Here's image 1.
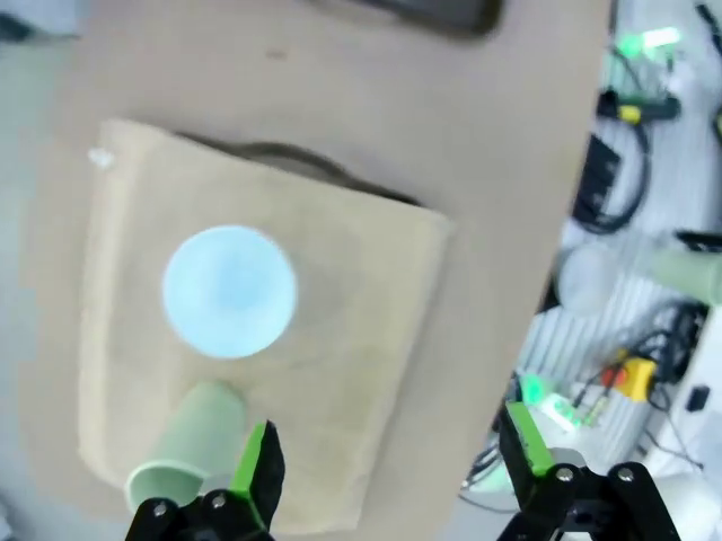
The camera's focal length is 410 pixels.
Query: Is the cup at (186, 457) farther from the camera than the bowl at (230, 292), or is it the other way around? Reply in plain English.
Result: Farther: the bowl
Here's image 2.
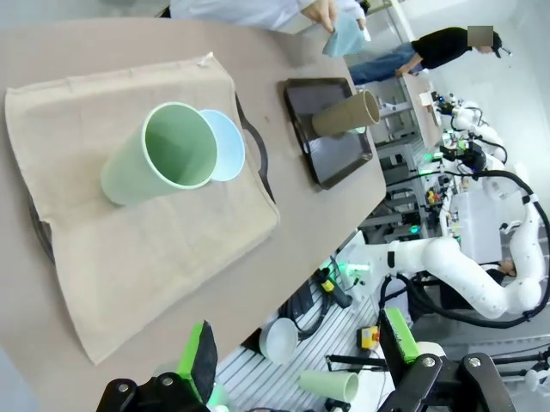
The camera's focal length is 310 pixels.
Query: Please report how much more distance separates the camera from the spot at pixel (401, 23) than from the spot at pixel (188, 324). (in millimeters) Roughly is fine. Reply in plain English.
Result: About 2373 mm.
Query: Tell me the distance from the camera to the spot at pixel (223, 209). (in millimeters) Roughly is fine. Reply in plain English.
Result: That's 509 mm.
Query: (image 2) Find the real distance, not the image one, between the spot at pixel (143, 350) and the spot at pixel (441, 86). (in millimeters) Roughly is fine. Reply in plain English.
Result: Just about 5012 mm.
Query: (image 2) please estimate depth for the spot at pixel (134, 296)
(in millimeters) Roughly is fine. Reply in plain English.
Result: 369 mm or so.
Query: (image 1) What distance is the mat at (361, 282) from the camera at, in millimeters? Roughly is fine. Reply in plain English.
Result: The mat at (361, 282) sits about 397 mm away.
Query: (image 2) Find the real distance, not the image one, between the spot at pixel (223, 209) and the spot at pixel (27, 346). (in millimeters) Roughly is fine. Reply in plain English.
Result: I get 364 mm.
